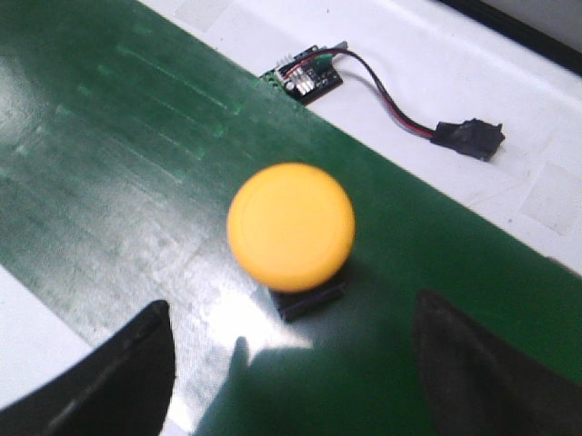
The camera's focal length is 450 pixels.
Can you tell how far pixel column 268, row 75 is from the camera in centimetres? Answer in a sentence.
The depth of pixel column 268, row 75 is 30.2 centimetres.
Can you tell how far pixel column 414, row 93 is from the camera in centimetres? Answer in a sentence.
The depth of pixel column 414, row 93 is 30.6 centimetres.
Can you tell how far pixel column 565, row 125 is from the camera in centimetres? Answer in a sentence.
The depth of pixel column 565, row 125 is 29.6 centimetres.
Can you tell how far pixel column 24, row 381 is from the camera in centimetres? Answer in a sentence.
The depth of pixel column 24, row 381 is 25.7 centimetres.
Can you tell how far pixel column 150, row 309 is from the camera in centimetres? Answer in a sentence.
The depth of pixel column 150, row 309 is 10.6 centimetres.
